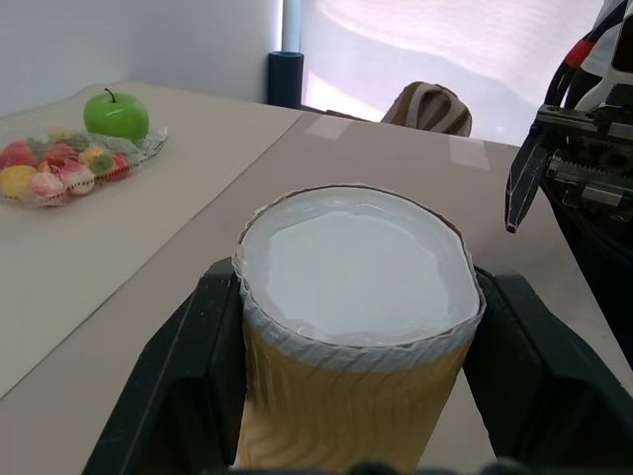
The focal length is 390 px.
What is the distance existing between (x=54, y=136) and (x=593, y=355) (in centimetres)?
54.2

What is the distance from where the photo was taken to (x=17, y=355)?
0.817ft

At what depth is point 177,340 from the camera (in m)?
0.06

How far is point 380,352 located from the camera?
2.49 inches

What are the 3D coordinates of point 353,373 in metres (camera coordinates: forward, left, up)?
(0.065, -0.006, -0.023)

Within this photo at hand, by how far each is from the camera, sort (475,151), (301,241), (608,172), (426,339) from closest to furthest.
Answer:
(426,339) < (301,241) < (608,172) < (475,151)

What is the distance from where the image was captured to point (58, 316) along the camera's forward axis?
0.28 m

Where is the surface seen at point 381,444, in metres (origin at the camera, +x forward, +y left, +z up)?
(0.076, -0.013, -0.040)

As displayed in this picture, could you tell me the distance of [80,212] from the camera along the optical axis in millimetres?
393

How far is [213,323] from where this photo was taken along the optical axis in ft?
0.22

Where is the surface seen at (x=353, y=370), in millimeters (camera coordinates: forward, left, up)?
(64, -6, -22)

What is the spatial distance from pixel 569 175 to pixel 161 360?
22.3 centimetres

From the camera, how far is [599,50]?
208mm

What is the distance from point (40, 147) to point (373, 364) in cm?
49.9

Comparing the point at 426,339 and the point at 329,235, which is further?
the point at 329,235

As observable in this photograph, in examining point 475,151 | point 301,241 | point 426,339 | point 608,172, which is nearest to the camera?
point 426,339

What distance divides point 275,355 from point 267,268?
2.0cm

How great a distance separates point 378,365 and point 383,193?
51mm

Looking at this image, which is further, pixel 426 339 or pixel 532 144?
pixel 532 144

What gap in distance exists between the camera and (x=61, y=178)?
0.40m

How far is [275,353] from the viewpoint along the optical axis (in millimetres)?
69

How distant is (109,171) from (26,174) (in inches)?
3.02
